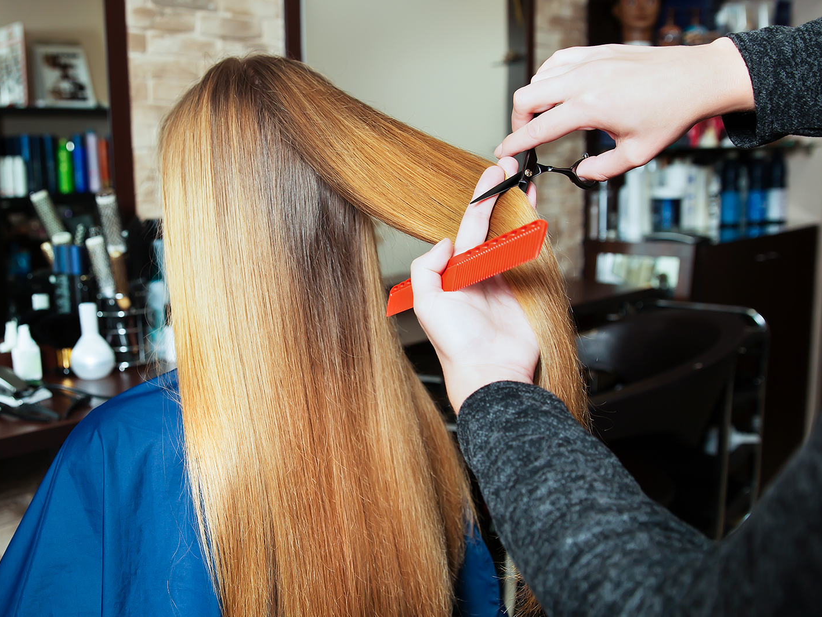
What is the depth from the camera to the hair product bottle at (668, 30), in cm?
297.1
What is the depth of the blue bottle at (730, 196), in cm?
340.6
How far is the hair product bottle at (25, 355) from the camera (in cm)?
164.9
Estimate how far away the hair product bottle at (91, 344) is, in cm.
167.0
